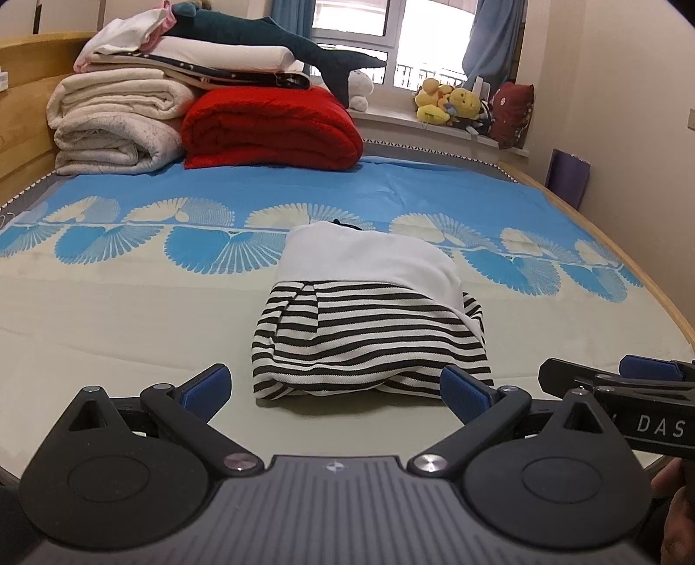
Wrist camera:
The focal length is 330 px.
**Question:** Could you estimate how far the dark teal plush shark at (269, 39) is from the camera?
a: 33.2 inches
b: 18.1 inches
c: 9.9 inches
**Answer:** a

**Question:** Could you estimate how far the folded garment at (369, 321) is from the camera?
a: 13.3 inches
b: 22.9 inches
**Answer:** a

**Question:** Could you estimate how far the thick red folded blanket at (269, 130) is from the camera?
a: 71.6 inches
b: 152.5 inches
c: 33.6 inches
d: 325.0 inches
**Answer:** c

